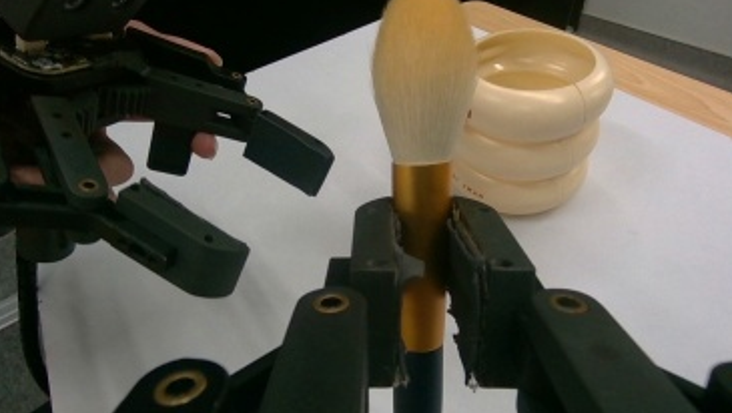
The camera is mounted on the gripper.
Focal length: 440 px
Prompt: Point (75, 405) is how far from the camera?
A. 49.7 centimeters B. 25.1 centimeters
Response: B

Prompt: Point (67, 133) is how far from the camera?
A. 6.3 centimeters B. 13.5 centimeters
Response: B

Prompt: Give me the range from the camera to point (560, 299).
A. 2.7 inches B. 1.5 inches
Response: A

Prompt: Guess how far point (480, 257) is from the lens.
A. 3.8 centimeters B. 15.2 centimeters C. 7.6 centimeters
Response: C

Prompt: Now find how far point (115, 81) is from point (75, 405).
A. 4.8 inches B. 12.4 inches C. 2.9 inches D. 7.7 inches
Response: D

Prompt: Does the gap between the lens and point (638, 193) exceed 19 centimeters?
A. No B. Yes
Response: B

